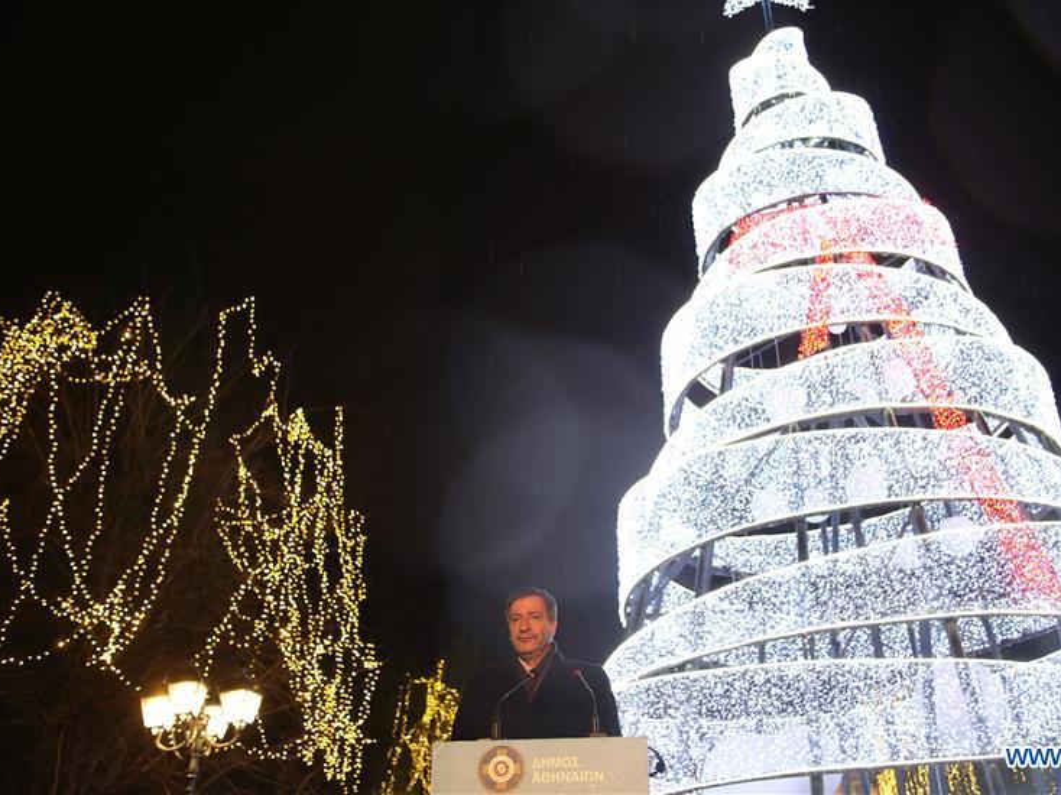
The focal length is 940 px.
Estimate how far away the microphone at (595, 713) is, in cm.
377.2
